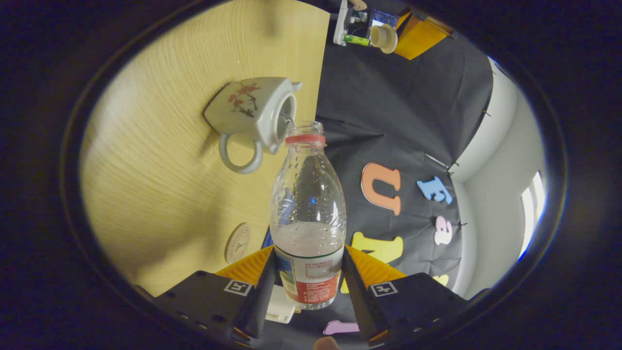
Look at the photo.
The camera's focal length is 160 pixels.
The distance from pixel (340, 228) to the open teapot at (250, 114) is 113 mm.
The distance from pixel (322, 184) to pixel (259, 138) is 59 mm.
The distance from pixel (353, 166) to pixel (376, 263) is 858 mm.
